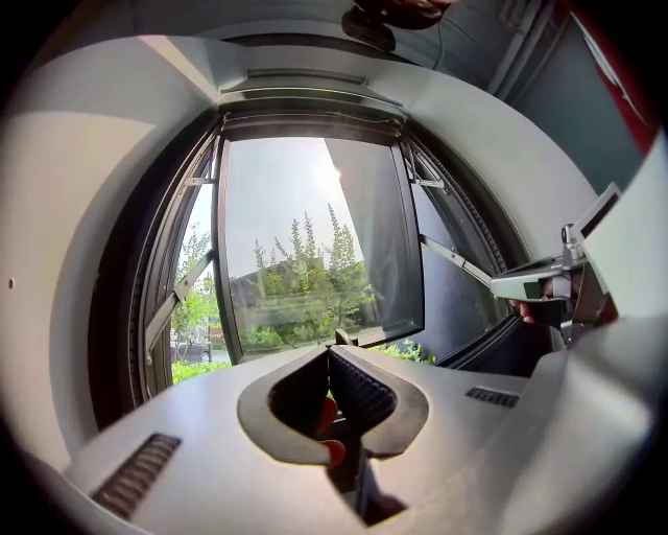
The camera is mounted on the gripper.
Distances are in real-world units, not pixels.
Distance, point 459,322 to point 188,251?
857 mm
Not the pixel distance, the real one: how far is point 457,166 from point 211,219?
746 mm
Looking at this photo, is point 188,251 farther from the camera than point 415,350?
no
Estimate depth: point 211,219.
381 mm
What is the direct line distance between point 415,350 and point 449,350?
189 mm
